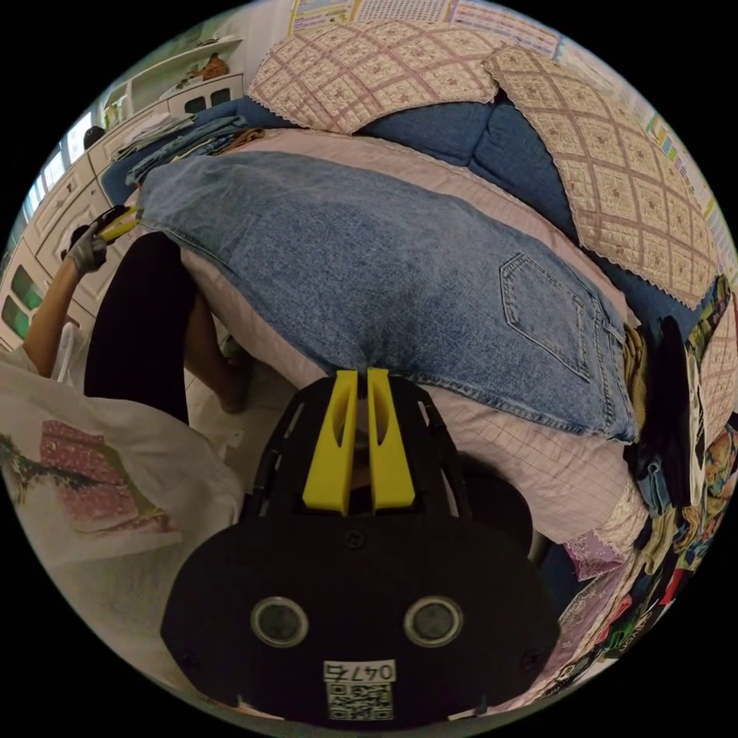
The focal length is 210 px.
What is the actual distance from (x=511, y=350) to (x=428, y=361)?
0.103 meters

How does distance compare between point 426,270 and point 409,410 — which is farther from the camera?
point 426,270

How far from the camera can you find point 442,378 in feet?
0.670

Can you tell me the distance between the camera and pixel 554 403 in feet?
0.646

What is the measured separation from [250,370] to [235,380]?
102mm

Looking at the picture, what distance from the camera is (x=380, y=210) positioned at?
0.263 metres

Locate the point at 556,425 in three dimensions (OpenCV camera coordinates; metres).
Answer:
(0.226, 0.063, 0.198)

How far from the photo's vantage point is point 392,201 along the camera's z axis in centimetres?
27.4

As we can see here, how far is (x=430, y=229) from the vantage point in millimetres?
257

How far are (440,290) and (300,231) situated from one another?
19.6 centimetres

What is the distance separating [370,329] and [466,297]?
12.0 cm

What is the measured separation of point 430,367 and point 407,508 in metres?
0.161

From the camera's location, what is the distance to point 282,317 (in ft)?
0.722

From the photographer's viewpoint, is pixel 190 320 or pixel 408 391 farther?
pixel 190 320

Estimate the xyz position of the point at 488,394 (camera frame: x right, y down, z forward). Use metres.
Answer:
(0.122, 0.022, 0.202)

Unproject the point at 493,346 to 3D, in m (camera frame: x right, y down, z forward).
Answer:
(0.135, -0.029, 0.212)

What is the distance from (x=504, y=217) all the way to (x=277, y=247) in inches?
18.45

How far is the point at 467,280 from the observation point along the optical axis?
0.232 m

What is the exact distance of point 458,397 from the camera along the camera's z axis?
8.44 inches

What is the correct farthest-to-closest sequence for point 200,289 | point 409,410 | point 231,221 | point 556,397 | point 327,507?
point 200,289 → point 231,221 → point 556,397 → point 409,410 → point 327,507

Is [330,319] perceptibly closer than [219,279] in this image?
Yes

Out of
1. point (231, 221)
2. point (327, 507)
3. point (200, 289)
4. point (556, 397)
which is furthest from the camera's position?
point (200, 289)

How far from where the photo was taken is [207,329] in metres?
0.427
